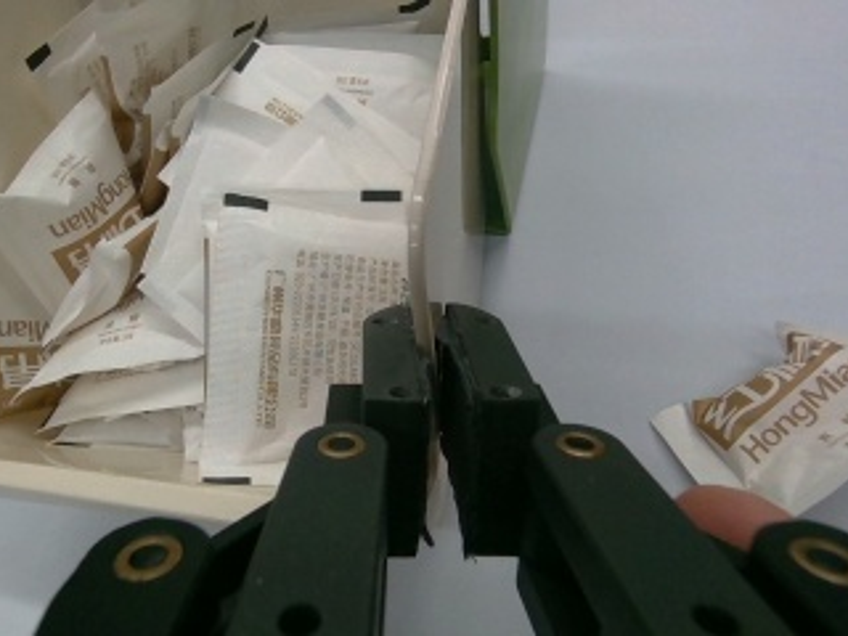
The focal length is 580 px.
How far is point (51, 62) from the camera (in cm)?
16.9
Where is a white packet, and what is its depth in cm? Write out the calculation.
Position in the image: (67, 205)
Opposite edges: (3, 252), (119, 150)
Size in the image = √((119 − 3)² + (252 − 150)²) = 154 px
Physical size ≈ 4.6 cm
Distance = focal length × physical size / size in the image = 580 × 4.6 / 154 = 17.3 cm
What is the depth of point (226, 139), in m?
0.148
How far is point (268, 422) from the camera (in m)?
0.128
